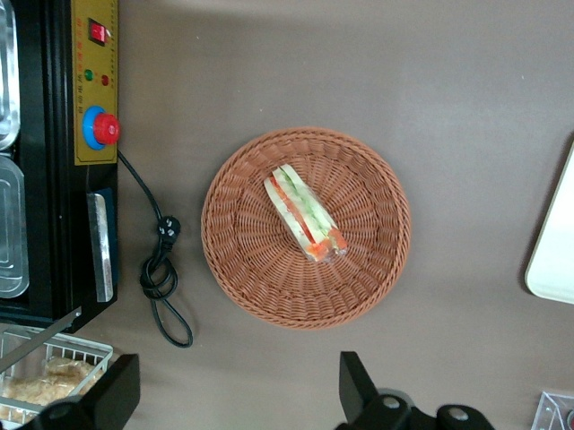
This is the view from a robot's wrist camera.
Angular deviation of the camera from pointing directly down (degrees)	11°
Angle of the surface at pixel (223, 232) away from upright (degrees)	34°
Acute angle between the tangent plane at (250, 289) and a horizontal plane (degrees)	58°
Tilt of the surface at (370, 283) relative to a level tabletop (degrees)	60°
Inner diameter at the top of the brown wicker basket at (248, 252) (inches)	10.7 inches
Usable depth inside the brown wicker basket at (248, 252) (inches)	1.6 inches
